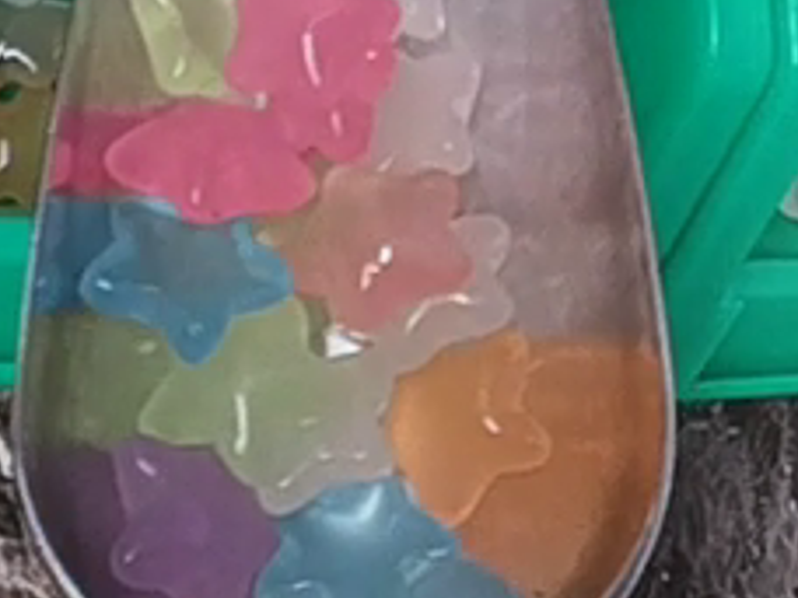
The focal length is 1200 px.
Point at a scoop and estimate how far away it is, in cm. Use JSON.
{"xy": [344, 428], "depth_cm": 10.3}
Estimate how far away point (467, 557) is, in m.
0.097
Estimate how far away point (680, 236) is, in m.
0.149
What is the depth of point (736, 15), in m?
0.133
